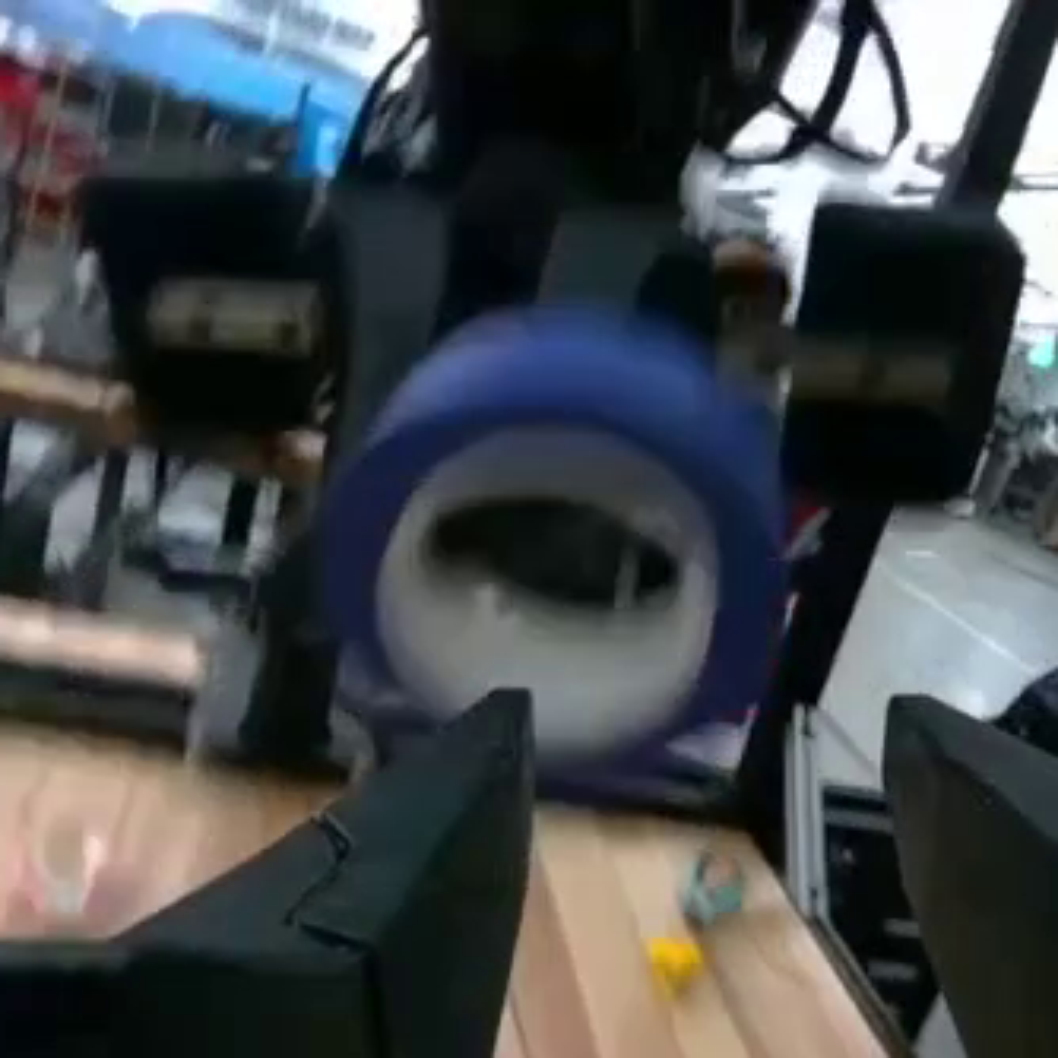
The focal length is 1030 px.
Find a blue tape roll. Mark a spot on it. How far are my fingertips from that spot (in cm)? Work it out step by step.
Where the fingertips would meet: at (716, 760), depth ≈ 11.0 cm
Blue tape roll: at (568, 407), depth ≈ 12.6 cm
Forward = object depth − fingertip depth = 12.6 − 11.0 = 1.6 cm
Right of the fingertips ≈ -1.7 cm
Down from the fingertips ≈ -4.0 cm
Total distance = √(forward² + right² + down²) = √(1.6² + (-1.7)² + (-4.0)²) = 4.6 cm
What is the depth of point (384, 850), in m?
0.071
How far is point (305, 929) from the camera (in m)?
0.061
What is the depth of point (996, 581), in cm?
499.6
